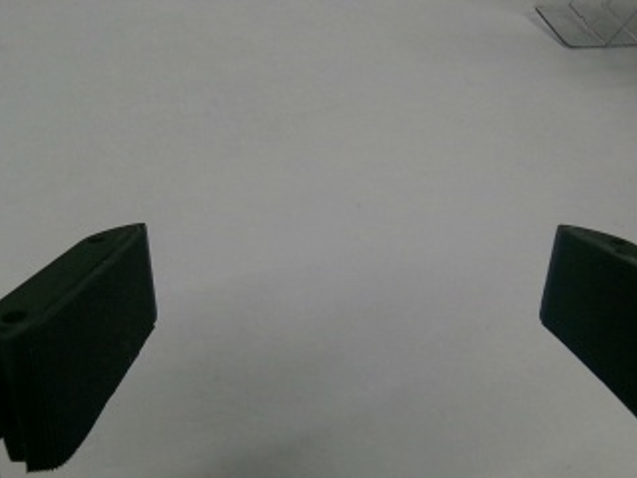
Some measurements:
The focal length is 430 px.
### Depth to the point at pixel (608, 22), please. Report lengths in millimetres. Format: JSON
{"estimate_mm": 385}

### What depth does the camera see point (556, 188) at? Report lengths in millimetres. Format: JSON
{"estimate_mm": 239}

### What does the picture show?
Two dark gripper fingers are spread over a mostly empty, pale grey-white surface, with part of a thin wire object at the upper edge.

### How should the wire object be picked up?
Gently, by its wire edge

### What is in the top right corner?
Part of a thin wire rack or basket

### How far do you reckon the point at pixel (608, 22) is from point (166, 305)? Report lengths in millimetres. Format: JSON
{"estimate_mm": 446}

